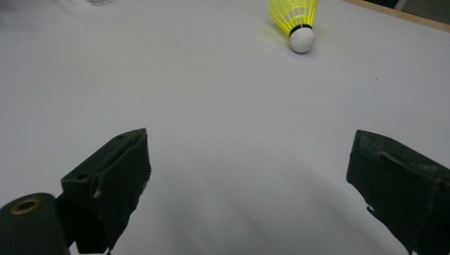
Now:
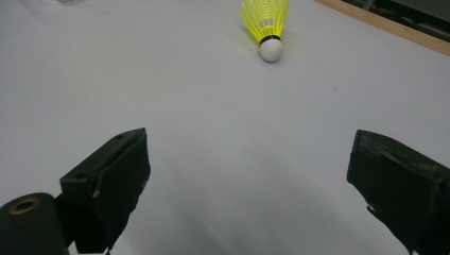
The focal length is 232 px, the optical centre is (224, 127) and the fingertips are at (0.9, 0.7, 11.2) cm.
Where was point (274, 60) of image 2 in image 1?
[305, 51]
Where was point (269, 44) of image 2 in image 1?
[299, 33]
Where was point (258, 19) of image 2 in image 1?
[288, 9]
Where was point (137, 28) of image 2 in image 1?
[162, 24]
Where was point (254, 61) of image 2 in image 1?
[282, 52]
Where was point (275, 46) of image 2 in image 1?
[306, 35]
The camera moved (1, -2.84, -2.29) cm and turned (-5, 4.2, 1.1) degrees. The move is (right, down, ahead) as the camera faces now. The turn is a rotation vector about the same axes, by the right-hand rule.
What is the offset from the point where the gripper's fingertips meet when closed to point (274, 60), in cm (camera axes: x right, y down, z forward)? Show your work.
In image 1: (305, 51)
Lens distortion: small
Without the rotation = (305, 51) rotated by (5, -4.2, -1.1) degrees = (287, 28)
Disparity in y = 28 - 60 = -32 px
Pixels from centre = 28 - 127 = -99 px
Depth = (focal length × move down - pixels from centre × move ahead) / disparity = (232 × (-2.84) - (-99) × (-2.29)) / (-32) = (-658.88 - 226.71) / (-32) = -885.59 / (-32) = 27.7 cm
Right of the camera = (x - centre x) × depth / focal length = (274 - 224) × 27.7 / 232 = 6.0 cm
Down from the camera = (y - centre y) × depth / focal length = (60 - 127) × 27.7 / 232 = -8.0 cm
Offset = (right, down, depth) - fingertips = (6.0, -8.0, 27.7) - (0.9, 0.7, 11.2) = (5.1, -8.7, 16.5) cm
Between the fingers? no
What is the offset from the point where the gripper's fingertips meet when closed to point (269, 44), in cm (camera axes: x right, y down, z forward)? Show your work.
In image 1: (299, 33)
Lens distortion: small
Without the rotation = (299, 33) rotated by (5, -4.2, -1.1) degrees = (281, 9)
Disparity in y = 9 - 44 = -35 px
Pixels from centre = 9 - 127 = -118 px
Depth = (focal length × move down - pixels from centre × move ahead) / disparity = (232 × (-2.84) - (-118) × (-2.29)) / (-35) = (-658.88 - 270.22) / (-35) = -929.1 / (-35) = 26.5 cm
Right of the camera = (x - centre x) × depth / focal length = (269 - 224) × 26.5 / 232 = 5.1 cm
Down from the camera = (y - centre y) × depth / focal length = (44 - 127) × 26.5 / 232 = -9.5 cm
Offset = (right, down, depth) - fingertips = (5.1, -9.5, 26.5) - (0.9, 0.7, 11.2) = (4.2, -10.2, 15.3) cm
Between the fingers? no
